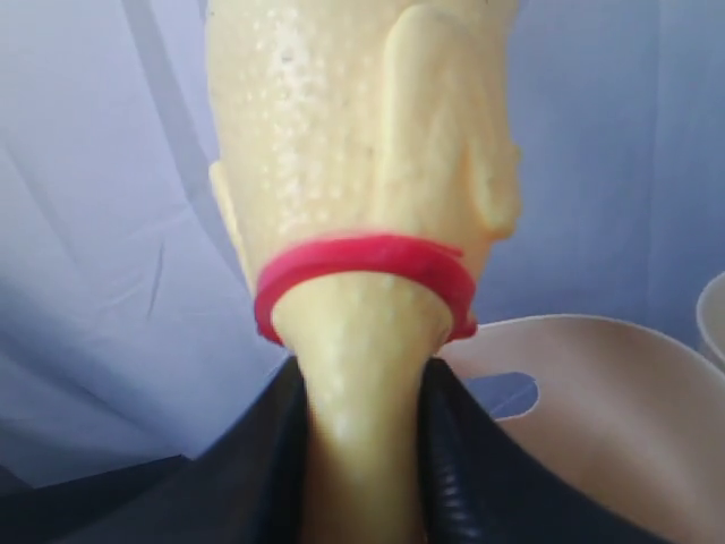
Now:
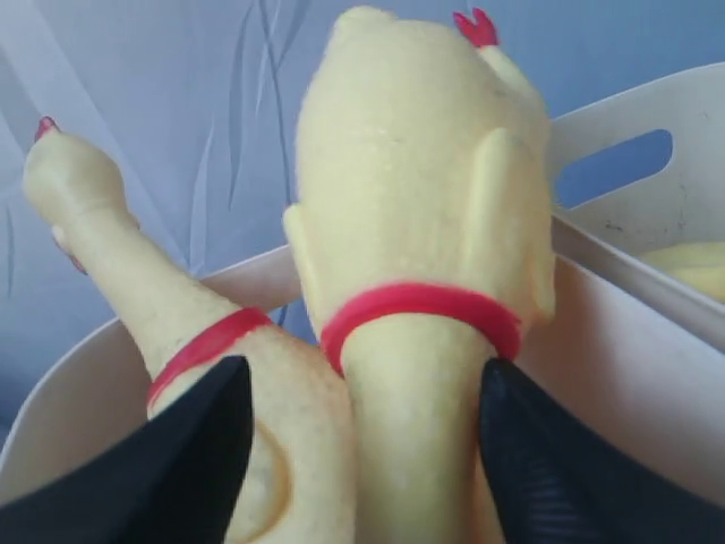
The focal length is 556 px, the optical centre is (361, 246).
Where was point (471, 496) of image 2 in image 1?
moved
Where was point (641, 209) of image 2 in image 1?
out of view
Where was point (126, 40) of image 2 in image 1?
hidden
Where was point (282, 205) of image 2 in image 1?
hidden
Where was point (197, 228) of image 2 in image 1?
hidden
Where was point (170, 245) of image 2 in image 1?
hidden
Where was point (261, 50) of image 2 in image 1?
hidden
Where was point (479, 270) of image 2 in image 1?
moved
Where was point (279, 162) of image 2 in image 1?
hidden
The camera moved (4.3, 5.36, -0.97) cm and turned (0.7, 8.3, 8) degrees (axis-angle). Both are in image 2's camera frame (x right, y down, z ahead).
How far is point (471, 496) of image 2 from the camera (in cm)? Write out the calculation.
Match in image 1: it moved, so can't triangulate
Estimated depth ≈ 11.3 cm
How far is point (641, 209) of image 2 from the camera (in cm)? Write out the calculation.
Match in image 1: out of view, so can't triangulate
Estimated depth ≈ 32.2 cm
